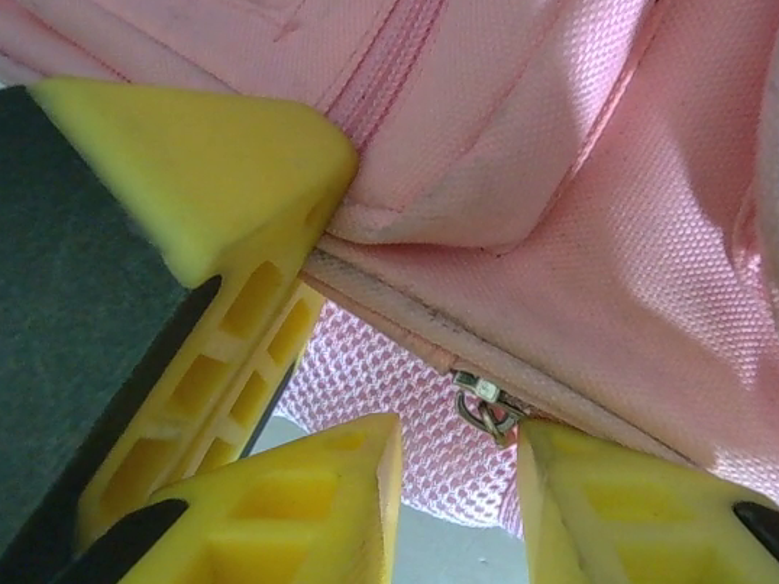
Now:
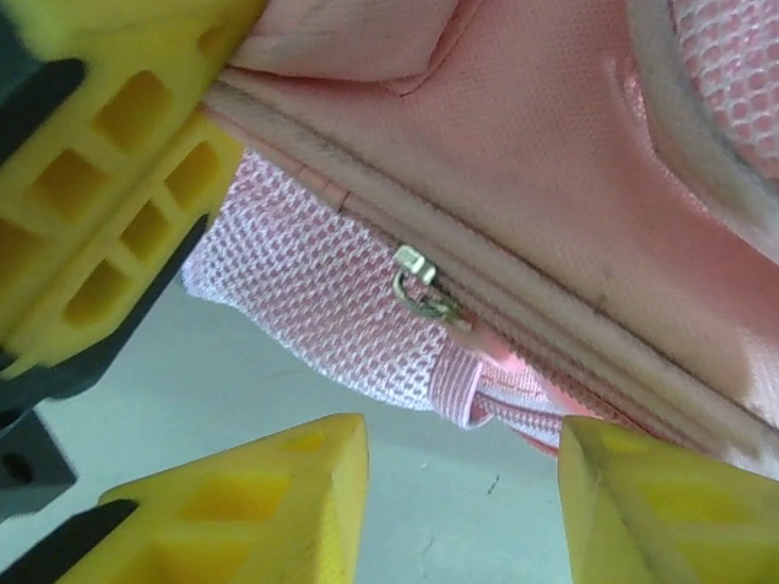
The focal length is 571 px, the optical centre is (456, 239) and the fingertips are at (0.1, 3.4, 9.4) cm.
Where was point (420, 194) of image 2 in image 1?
[529, 362]
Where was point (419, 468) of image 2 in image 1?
[477, 562]
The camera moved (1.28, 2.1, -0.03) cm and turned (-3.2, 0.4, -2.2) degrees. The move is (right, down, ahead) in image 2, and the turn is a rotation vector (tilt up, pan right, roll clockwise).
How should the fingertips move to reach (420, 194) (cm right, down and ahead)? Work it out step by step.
Same point in image 1: (529, 362)
Lens distortion: small
Without the rotation = (529, 362) rotated by (3.2, -0.4, 2.2) degrees = (520, 332)
Parallax in y = 332 - 194 = 138 px
Pixels from centre = 332 - 239 = 93 px
Depth = (focal length * move down - pixels from centre * move ahead) / parallax = (571 * 2.1 - 93 * (-0.03)) / 138 = (1199.1 - (-2.79)) / 138 = 1201.89 / 138 = 8.7 cm
Right of the camera = (x - centre x) * depth / focal length = (420 - 456) * 8.7 / 571 = -0.5 cm
Down from the camera = (y - centre y) * depth / focal length = (194 - 239) * 8.7 / 571 = -0.7 cm
Offset = (right, down, depth) - fingertips = (-0.5, -0.7, 8.7) - (0.1, 3.4, 9.4) = (-0.6, -4.1, -0.7) cm
Between the fingers? no
